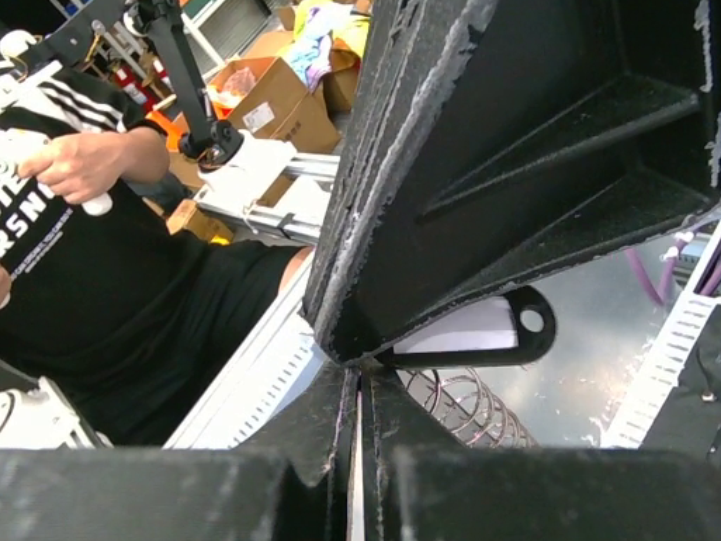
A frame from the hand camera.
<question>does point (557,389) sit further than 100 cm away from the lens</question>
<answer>Nope.</answer>
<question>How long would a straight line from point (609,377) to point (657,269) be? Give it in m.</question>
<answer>Looks like 0.114 m.</answer>
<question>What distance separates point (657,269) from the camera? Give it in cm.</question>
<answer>Close to 48.8 cm.</answer>
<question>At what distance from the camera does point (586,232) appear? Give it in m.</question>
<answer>Roughly 0.111 m.</answer>
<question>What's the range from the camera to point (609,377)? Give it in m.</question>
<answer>I'd say 0.452 m.</answer>
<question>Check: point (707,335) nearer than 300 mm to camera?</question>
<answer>Nope.</answer>
